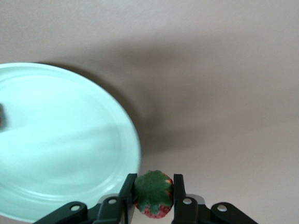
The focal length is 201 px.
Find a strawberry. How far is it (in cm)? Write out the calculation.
Pixel: (152, 194)
Edges: (153, 171), (153, 218)
Apparent span = 218 - 171 = 47 px
True span ≈ 3.1 cm
Distance from the camera = focal length × true span / apparent span = 201 × 3.1 / 47 = 13.3 cm
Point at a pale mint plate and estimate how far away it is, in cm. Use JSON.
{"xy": [62, 138], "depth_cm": 23.0}
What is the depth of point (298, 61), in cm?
23.5
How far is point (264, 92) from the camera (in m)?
0.244
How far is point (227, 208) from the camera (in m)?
0.108
